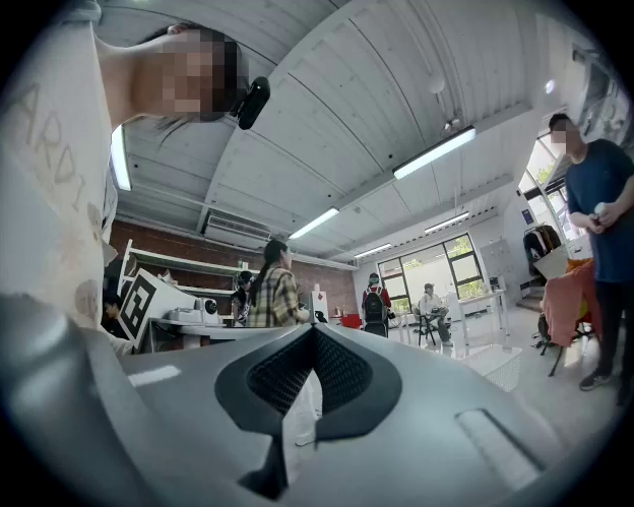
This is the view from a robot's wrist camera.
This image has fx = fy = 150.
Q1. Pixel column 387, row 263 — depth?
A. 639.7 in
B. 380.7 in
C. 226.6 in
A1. C.

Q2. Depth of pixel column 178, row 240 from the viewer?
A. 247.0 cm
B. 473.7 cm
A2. A.

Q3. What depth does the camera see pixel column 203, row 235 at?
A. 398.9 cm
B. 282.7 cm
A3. B.

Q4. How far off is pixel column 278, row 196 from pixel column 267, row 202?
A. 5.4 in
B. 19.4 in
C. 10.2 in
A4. C.

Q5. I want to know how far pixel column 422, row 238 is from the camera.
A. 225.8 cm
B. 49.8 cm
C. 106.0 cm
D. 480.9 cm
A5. D.

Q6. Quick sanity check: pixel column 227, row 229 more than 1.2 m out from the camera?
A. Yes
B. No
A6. A.

